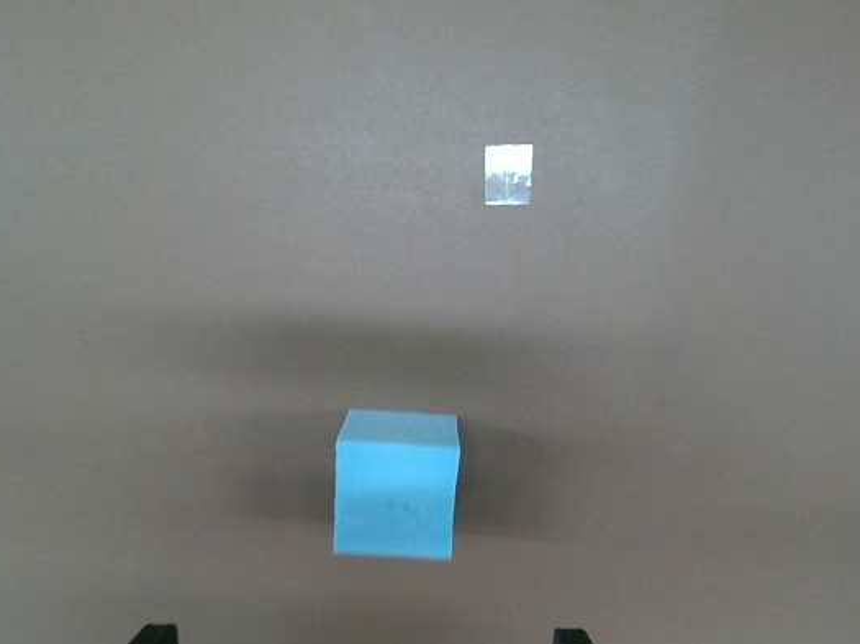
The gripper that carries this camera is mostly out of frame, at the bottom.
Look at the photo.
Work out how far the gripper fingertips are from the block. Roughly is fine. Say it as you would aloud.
Fourteen centimetres.

